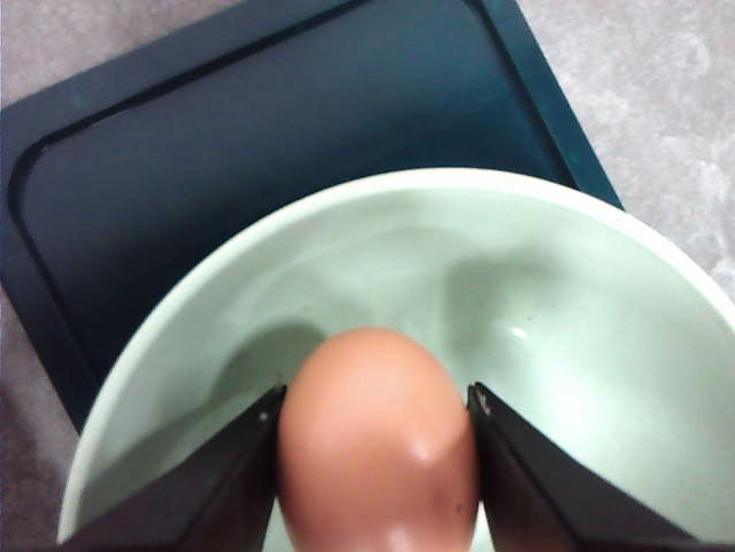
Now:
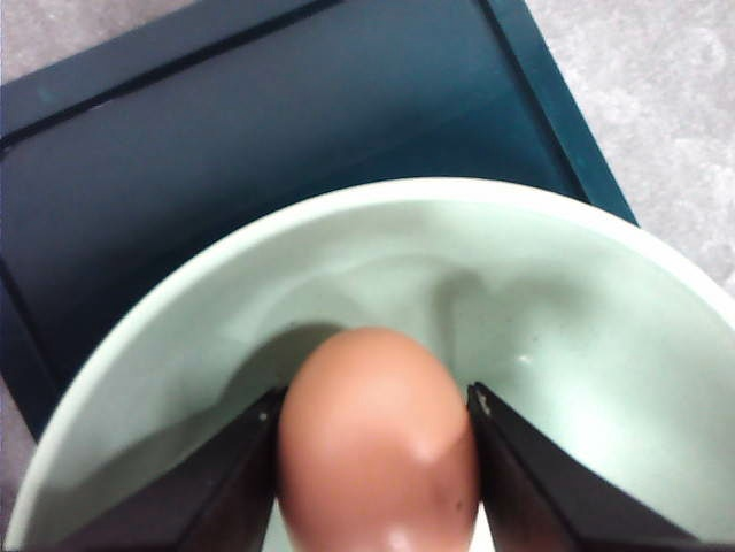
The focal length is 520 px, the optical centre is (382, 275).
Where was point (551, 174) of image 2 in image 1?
[545, 167]
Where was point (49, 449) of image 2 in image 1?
[99, 409]
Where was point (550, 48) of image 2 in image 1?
[544, 53]
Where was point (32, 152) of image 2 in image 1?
[65, 153]
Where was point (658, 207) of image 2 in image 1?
[647, 201]
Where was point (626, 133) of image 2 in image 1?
[616, 133]
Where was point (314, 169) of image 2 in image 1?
[325, 167]
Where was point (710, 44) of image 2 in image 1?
[695, 48]
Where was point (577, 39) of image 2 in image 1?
[569, 45]
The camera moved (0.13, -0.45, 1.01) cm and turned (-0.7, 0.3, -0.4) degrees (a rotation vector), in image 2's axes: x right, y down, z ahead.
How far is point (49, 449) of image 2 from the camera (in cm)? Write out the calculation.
Match in image 1: (99, 409)
Lens distortion: small
With the camera's turn undone = (99, 409) rotated by (0.7, -0.3, 0.4) degrees = (95, 401)
Parallax in y = 401 - 449 = -48 px
Pixels from centre = 401 - 275 = 126 px
Depth = (focal length · move down - pixels from centre · move ahead) / parallax = (520 · (-0.45) - 126 · 1.01) / (-48) = (-234 - 127.26) / (-48) = -361.26 / (-48) = 7.5 cm
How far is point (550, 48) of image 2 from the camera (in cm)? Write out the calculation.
Match in image 1: (544, 53)
Lens distortion: small
With the camera's turn undone = (544, 53) rotated by (0.7, -0.3, 0.4) degrees = (543, 47)
Parallax in x = 543 - 550 = -7 px, too small to triangulate
Depth by eye ≈ 15.1 cm
